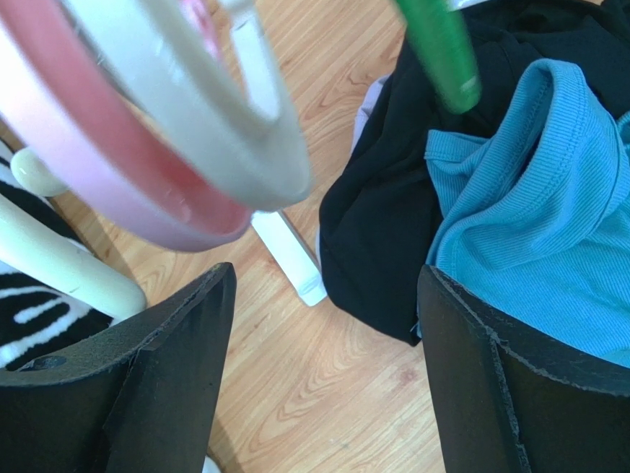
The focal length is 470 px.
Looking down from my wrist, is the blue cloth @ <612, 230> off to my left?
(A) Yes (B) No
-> (B) No
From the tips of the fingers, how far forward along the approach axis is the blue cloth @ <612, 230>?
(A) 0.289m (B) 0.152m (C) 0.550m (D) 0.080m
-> (D) 0.080m
